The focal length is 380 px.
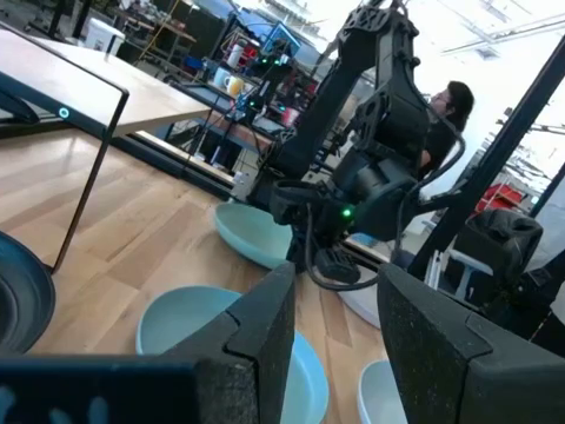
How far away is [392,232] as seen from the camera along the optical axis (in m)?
0.42

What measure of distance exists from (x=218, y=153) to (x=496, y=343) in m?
1.84

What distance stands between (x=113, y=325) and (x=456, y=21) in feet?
15.95

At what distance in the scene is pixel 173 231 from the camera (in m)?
0.55

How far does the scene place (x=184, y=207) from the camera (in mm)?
641

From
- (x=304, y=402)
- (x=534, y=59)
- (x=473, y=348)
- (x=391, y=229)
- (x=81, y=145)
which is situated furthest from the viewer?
(x=534, y=59)

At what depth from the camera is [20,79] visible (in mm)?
315

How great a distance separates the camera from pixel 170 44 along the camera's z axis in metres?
4.29

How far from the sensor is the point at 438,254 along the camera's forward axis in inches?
30.78

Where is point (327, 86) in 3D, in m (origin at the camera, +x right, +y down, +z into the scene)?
(0.079, -0.217, 0.658)

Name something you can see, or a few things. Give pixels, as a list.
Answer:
- person [453, 112]

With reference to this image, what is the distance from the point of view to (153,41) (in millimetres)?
4289

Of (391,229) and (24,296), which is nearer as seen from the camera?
(24,296)

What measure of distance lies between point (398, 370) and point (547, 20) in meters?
4.64

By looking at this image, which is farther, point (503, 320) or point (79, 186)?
point (503, 320)

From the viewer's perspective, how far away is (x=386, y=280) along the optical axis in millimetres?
94

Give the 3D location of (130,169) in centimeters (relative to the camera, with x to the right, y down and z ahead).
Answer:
(-26.2, -7.4, 67.6)

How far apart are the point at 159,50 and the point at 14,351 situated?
4.64m
